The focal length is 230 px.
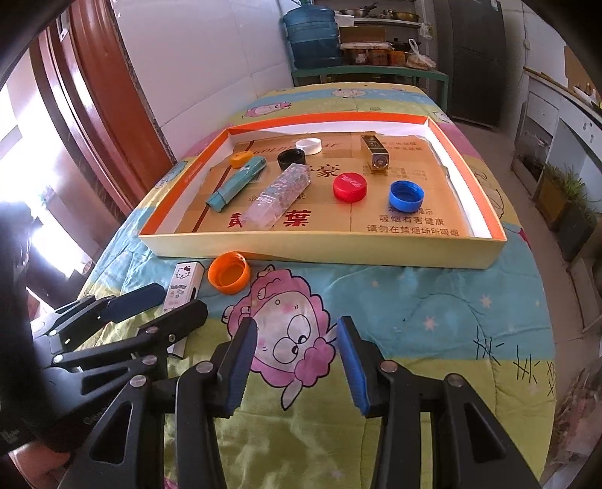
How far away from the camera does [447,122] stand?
0.292 meters

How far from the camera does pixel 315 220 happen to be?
18.6 centimetres

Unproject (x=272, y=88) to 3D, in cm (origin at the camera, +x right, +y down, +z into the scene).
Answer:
(-10.4, -68.3, 71.2)

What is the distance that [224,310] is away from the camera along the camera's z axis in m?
0.153

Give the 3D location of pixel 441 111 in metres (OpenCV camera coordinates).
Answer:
(0.291, -0.310, 0.330)

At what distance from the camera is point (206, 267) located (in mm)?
179

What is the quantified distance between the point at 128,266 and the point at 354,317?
23.6 cm

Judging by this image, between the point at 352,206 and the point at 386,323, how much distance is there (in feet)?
0.341

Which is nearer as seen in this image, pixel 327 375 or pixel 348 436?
pixel 348 436

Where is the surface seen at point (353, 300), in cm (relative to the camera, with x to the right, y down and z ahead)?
(3.4, 2.3, 13.9)

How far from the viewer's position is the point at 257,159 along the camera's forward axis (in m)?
0.236

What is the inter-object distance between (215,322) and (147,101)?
39.1 centimetres

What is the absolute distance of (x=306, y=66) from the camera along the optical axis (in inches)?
34.26

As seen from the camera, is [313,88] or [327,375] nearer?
[327,375]

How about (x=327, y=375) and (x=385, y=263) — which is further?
(x=385, y=263)

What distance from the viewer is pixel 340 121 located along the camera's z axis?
0.269 meters

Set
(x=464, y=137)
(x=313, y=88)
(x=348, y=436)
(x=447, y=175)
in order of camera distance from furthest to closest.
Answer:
(x=313, y=88), (x=464, y=137), (x=447, y=175), (x=348, y=436)

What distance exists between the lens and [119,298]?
134mm

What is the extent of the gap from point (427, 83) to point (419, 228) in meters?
2.288

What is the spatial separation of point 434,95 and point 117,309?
2.614 meters

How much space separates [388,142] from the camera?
24.9 centimetres

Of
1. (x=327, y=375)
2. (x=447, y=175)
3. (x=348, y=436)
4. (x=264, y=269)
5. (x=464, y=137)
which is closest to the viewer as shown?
(x=348, y=436)

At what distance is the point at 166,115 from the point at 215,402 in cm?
45.5
